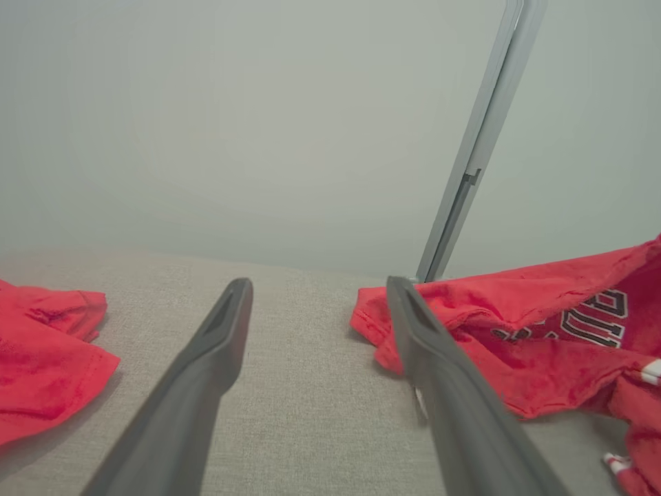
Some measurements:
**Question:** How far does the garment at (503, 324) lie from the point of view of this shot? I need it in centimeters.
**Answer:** about 26.4 cm

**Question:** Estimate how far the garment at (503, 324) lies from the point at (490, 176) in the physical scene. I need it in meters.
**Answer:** about 0.516 m

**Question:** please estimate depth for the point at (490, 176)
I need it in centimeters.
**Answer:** about 69.6 cm

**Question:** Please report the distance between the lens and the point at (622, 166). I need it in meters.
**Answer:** about 0.706 m

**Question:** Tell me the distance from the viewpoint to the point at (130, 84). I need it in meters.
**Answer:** about 0.525 m

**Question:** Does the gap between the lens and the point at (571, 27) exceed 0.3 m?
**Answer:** yes

